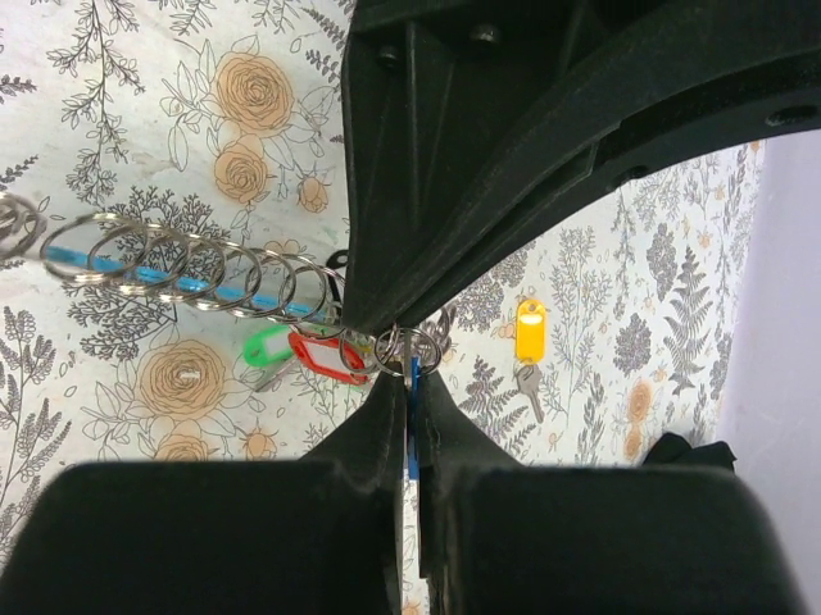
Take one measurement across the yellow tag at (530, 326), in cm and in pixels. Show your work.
True size ≈ 4.7 cm
Edges: (529, 363), (532, 300)
Size in the image = √((532 - 529)² + (363 - 300)²) = 63 px
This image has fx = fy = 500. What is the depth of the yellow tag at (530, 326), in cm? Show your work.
Depth = focal length × true size / size in the image = 500 × 4.7 / 63 = 37.3 cm
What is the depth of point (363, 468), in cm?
7.4
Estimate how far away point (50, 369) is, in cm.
21.1
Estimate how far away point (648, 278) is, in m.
0.470
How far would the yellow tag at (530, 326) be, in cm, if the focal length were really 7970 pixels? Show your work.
Depth = focal length × true size / size in the image = 7970 × 4.7 / 63 = 594.6 cm
